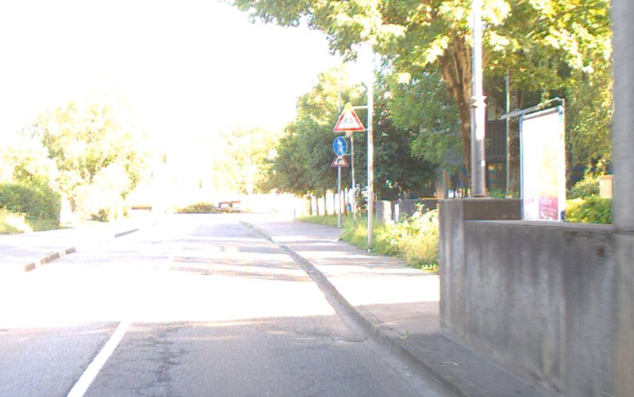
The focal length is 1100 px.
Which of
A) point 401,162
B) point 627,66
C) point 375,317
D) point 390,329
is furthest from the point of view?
point 401,162

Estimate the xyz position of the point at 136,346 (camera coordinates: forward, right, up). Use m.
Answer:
(11.88, -1.96, -1.53)

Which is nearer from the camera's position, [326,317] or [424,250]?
[326,317]

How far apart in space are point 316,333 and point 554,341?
5.69m

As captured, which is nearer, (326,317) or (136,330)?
(136,330)

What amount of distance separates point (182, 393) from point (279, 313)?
21.3 feet

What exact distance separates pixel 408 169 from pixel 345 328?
40725 mm

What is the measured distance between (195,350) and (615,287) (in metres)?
5.63

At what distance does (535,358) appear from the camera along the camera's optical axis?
8.77 m

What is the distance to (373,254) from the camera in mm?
28431

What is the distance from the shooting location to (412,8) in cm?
1915

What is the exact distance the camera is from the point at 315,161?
181 ft

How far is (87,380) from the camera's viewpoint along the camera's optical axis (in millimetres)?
9454

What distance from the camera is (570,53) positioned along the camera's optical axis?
82.7ft

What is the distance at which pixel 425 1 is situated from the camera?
23.1 meters

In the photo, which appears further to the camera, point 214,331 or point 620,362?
point 214,331

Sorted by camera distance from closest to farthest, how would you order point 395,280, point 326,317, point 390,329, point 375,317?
point 390,329
point 375,317
point 326,317
point 395,280

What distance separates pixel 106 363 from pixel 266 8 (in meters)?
12.2

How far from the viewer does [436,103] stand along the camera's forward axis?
51916 mm

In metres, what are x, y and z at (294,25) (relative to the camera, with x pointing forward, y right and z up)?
(24.10, -0.50, 3.58)

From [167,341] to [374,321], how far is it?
9.18 feet

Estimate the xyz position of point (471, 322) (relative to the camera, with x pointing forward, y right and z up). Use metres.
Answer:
(10.89, 1.50, -1.15)

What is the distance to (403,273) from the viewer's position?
2230cm
